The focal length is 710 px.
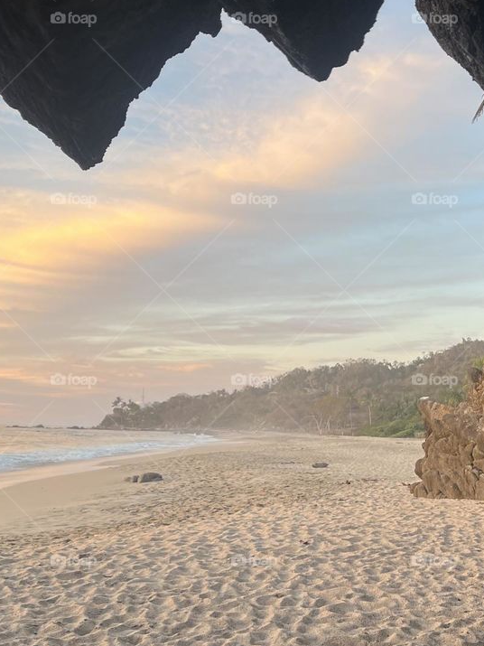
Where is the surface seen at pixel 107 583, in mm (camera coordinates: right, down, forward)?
(-1702, 3281, 8944)

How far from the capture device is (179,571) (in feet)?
31.2

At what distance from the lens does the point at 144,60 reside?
17.3ft

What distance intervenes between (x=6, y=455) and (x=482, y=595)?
3255 cm

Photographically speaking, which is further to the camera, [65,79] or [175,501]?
[175,501]

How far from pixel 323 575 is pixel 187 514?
7100 millimetres

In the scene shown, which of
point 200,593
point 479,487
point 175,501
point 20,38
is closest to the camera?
point 20,38

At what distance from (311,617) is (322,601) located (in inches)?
24.5

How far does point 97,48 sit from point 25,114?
1.11m

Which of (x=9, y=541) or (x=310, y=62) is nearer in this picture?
(x=310, y=62)

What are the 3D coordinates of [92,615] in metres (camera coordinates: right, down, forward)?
(-1.59, 3.12, 7.55)

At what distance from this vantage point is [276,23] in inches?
208

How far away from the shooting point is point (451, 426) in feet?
52.6

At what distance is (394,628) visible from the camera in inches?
277

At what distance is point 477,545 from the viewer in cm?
1074

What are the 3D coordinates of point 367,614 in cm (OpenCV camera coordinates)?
(132, 306, 747)

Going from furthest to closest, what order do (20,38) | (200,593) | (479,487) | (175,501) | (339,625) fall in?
(175,501) → (479,487) → (200,593) → (339,625) → (20,38)

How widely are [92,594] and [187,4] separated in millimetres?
6547

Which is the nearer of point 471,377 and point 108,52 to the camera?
point 108,52

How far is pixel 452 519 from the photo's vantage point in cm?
1295

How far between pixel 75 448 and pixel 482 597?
42111 mm

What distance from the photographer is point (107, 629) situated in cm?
713

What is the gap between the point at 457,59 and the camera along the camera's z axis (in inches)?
267
